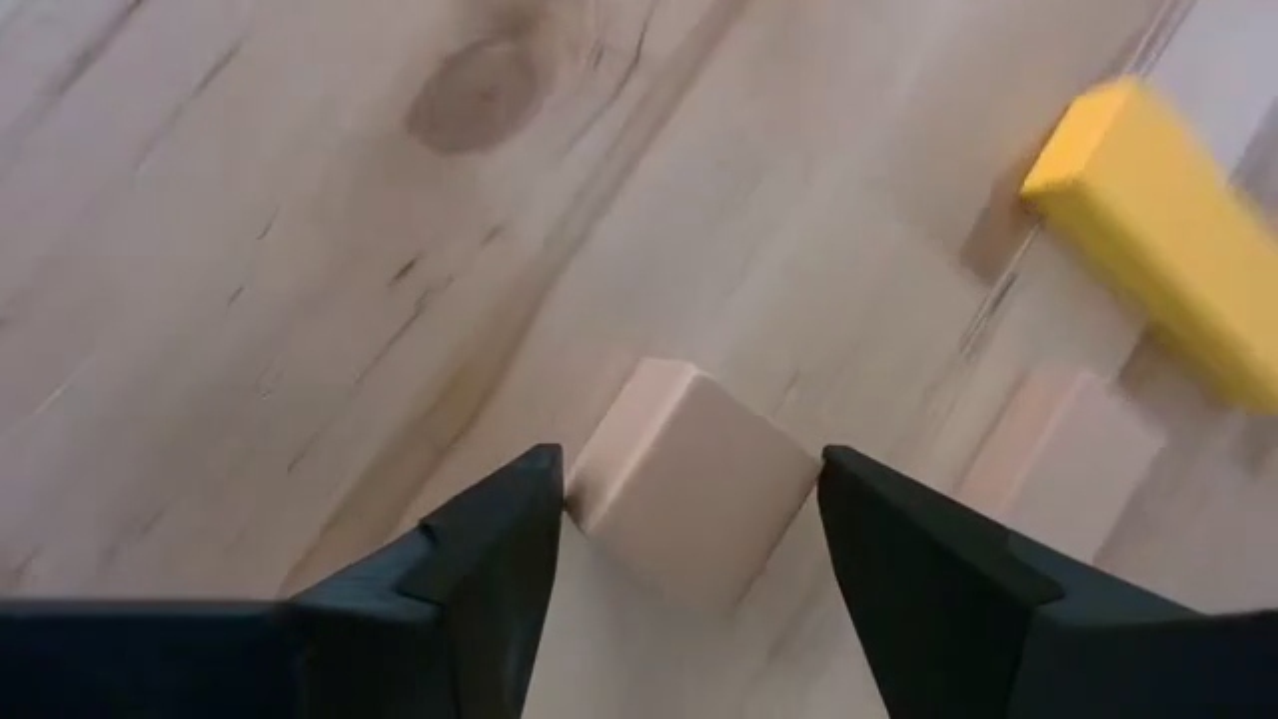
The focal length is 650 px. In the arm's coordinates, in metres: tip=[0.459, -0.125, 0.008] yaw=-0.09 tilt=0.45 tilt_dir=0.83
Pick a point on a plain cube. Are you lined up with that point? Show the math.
Plain cube: pixel (695, 480)
Where the gripper would land: (702, 478)
Gap right in the picture ≈ -0.004 m
Gap up in the picture ≈ 0.002 m
Picture right, in the arm's axes = (cos(yaw), sin(yaw)) = (cos(-0.09), sin(-0.09)) = (0.996, -0.090)
Picture up, in the arm's axes = (-sin(yaw), cos(yaw)) = (0.090, 0.996)
Move = gap right · picture right + gap up · picture up = -0.004 · (0.996, -0.090) + 0.002 · (0.090, 0.996) = (-0.004, 0.002) m
New position = tip + move = (0.459, -0.125) + (-0.004, 0.002) = (0.455, -0.123) m
Length of the move = √((-0.004)² + 0.002²) = 0.004 m
Lined up (within 0.02 m)? 0.004 < 0.02, so yes
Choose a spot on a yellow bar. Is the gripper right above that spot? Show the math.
Yellow bar: pixel (1171, 238)
Where the gripper would land: (702, 478)
Gap right in the picture ≈ 0.113 m
Gap up in the picture ≈ 0.047 m
Picture right, in the arm's axes = (cos(yaw), sin(yaw)) = (cos(-0.09), sin(-0.09)) = (0.996, -0.090)
Picture up, in the arm's axes = (-sin(yaw), cos(yaw)) = (0.090, 0.996)
Move = gap right · picture right + gap up · picture up = 0.113 · (0.996, -0.090) + 0.047 · (0.090, 0.996) = (0.117, 0.037) m
New position = tip + move = (0.459, -0.125) + (0.117, 0.037) = (0.576, -0.088) m
Length of the move = √(0.117² + 0.037²) = 0.123 m
Lined up (within 0.02 m)? 0.123 ≥ 0.02, so no
